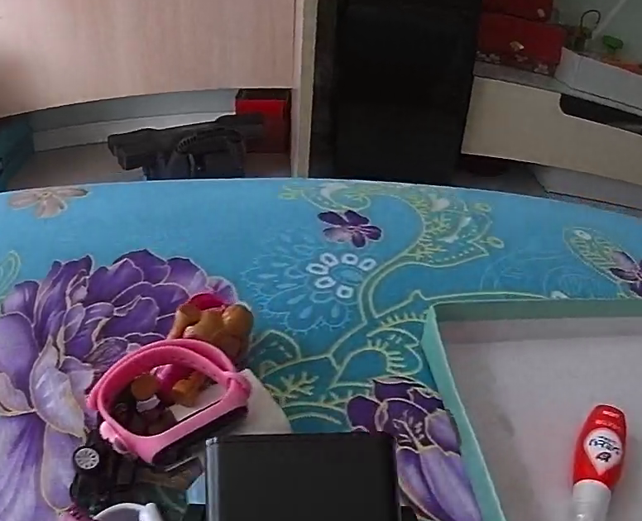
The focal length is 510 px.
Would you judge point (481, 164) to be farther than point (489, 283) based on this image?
Yes

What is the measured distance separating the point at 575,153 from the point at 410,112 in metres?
0.518

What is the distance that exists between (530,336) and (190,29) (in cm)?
126.9

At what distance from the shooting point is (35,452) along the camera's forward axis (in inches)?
8.19

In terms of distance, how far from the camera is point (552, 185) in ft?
4.869

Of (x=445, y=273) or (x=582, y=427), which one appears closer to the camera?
(x=582, y=427)

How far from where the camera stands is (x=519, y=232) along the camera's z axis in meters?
0.390

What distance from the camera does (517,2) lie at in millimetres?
1283

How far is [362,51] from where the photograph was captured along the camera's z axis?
1.171m

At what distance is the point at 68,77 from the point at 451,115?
1053 millimetres

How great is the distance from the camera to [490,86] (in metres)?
1.235

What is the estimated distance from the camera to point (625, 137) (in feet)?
4.283

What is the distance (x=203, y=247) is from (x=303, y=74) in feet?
2.250

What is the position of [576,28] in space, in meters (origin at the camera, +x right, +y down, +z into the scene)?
(0.839, -0.831, 1.437)

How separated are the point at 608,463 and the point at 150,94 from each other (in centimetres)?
143.4

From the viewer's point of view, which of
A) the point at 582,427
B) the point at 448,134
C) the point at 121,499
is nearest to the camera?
the point at 121,499

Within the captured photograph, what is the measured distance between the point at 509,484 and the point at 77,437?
0.213 meters

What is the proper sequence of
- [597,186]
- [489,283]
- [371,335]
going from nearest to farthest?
[371,335] < [489,283] < [597,186]

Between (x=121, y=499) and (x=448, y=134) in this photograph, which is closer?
(x=121, y=499)

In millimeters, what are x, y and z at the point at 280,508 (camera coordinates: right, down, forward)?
(-8, 48, 91)

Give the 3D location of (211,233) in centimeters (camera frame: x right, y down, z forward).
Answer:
(-7.8, -2.1, 36.1)

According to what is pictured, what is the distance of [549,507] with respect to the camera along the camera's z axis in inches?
7.93

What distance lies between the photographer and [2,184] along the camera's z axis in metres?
1.348
